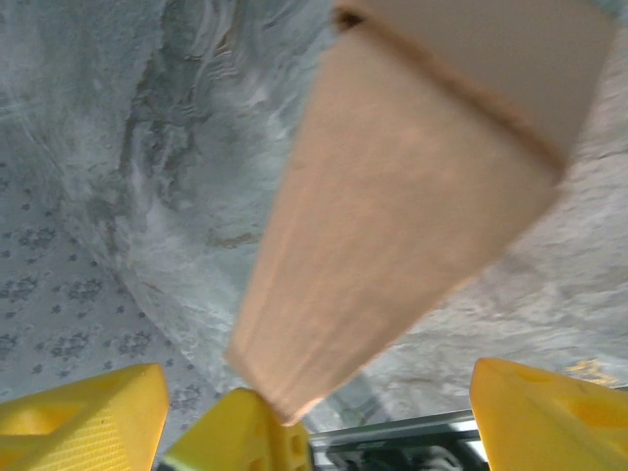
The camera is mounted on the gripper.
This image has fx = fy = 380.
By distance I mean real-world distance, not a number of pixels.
| line length the point at (x=89, y=116) to the point at (x=67, y=284) | 36.2 centimetres. |
| depth difference (the point at (x=67, y=284) farther than the point at (x=126, y=423)) | 51.6 centimetres. |
| the point at (x=81, y=423) range from camera | 6.5 centimetres. |
| the point at (x=532, y=377) → the point at (x=77, y=34) length | 35.2 centimetres. |
| the point at (x=89, y=116) camera depth | 34.1 centimetres. |
| the point at (x=532, y=377) observed depth | 8.0 centimetres. |
| closer to camera (the point at (x=70, y=408) vs the point at (x=77, y=34)) | The point at (x=70, y=408). |
| straight-line distance the point at (x=70, y=408) to the point at (x=126, y=423) | 1.1 centimetres. |
